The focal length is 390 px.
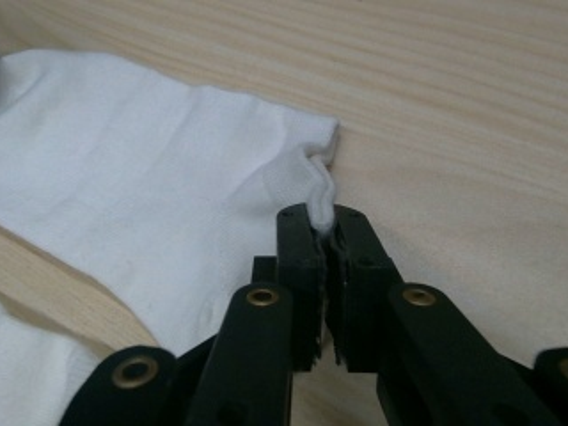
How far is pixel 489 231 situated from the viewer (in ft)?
0.379

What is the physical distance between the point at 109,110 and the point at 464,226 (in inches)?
5.29

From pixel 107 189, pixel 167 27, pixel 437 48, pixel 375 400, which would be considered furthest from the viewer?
pixel 167 27

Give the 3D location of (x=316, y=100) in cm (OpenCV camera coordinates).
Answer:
(1.2, -4.3, 14.6)

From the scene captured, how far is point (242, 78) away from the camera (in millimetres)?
155

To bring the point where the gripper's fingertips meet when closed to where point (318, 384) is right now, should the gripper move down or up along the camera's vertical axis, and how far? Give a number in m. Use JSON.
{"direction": "down", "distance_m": 0.040}

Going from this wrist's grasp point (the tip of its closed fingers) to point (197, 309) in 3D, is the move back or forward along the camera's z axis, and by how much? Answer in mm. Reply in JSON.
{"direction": "back", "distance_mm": 18}

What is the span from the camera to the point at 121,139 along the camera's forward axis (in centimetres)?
14.0

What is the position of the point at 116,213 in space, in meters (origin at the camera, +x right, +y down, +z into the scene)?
(-0.052, 0.000, 0.119)

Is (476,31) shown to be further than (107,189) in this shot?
Yes

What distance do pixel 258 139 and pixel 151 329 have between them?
66 mm

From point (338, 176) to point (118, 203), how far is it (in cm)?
7.1

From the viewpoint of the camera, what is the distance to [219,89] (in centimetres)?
14.5

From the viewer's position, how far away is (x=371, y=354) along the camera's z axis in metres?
0.076

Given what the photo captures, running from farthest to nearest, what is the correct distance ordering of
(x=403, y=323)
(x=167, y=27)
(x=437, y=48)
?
(x=167, y=27) → (x=437, y=48) → (x=403, y=323)

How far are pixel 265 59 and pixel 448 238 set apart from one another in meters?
0.100

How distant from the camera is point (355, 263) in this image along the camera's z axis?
75 millimetres

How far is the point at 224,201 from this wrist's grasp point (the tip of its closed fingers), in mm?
28

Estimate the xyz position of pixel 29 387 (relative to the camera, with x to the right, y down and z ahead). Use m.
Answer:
(-0.073, 0.050, 0.110)

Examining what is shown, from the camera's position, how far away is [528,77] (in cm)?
13.8

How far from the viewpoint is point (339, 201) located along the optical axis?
0.388 ft

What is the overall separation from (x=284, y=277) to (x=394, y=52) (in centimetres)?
11.5

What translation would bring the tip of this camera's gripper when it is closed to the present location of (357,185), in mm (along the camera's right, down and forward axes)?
(16, -16, 16)

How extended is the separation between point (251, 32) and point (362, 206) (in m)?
0.095

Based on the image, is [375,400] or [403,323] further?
[375,400]

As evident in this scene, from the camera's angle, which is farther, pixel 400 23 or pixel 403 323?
pixel 400 23

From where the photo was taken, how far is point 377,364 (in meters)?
0.076
